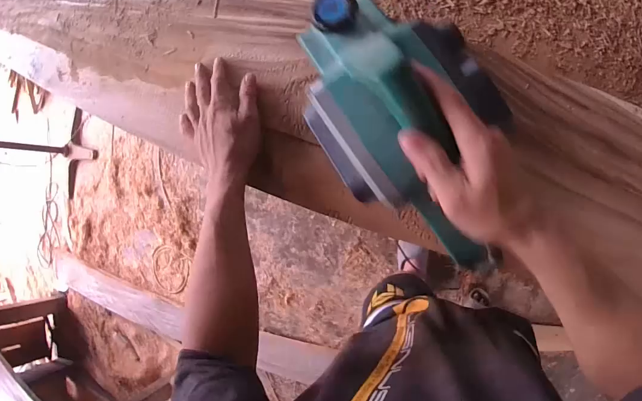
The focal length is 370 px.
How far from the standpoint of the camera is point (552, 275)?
0.24m

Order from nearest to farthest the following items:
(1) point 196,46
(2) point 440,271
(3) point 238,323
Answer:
1. (3) point 238,323
2. (1) point 196,46
3. (2) point 440,271

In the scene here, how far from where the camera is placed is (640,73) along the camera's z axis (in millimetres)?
365

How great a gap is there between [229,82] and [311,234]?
103.4 centimetres

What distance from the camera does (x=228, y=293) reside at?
1.277ft

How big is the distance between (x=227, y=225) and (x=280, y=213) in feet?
3.62

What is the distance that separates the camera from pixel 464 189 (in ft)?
0.79

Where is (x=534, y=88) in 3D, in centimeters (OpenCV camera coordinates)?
(25.0, -13.1, 37.1)

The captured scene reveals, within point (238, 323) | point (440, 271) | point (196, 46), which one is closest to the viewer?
point (238, 323)

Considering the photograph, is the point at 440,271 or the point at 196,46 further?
the point at 440,271

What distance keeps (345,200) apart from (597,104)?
1.112ft

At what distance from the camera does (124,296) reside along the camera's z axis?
1.59 meters

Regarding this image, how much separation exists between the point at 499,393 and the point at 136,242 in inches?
71.86

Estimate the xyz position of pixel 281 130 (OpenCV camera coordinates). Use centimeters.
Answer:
(-5.0, -8.5, 45.4)

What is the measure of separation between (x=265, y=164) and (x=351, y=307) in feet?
3.58

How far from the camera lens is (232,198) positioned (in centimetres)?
41.4

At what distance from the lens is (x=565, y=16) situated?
39.5 cm

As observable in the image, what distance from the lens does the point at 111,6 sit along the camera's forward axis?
547mm

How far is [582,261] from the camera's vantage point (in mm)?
227

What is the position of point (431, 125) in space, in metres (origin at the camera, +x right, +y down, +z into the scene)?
(0.079, -0.054, 0.256)

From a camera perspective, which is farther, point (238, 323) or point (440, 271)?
point (440, 271)

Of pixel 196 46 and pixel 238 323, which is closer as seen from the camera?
pixel 238 323

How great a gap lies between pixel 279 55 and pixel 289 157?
13.4cm
